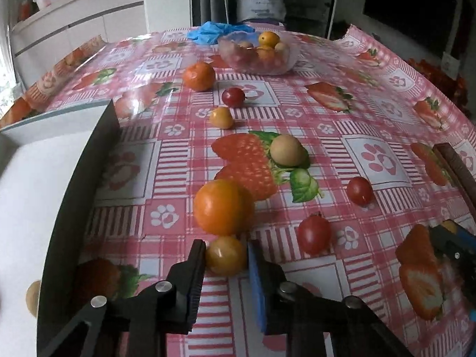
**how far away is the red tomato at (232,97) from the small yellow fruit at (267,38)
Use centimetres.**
Roughly 17.2 centimeters in a straight line.

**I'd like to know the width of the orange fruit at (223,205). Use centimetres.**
I'd put it at 3.5 centimeters.

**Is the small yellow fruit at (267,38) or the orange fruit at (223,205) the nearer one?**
The orange fruit, it seems.

